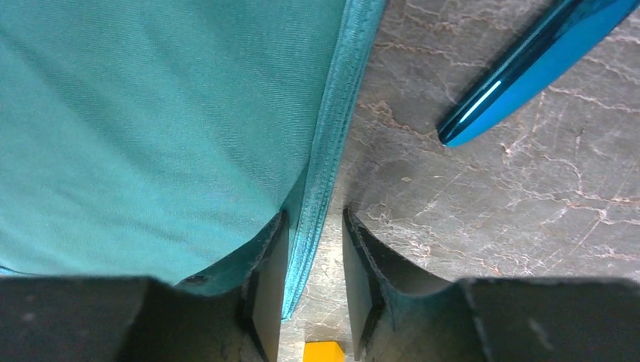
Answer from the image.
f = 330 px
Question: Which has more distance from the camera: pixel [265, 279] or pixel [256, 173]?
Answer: Pixel [256, 173].

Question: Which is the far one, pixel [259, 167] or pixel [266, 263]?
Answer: Pixel [259, 167].

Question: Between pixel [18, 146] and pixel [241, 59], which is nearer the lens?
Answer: Pixel [241, 59].

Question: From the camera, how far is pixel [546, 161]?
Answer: 0.122 m.

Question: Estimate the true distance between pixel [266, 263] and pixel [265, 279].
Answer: 0.008 m.

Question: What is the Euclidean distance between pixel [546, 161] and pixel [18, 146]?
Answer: 0.211 m.

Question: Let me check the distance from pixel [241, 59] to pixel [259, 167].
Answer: 0.044 m.

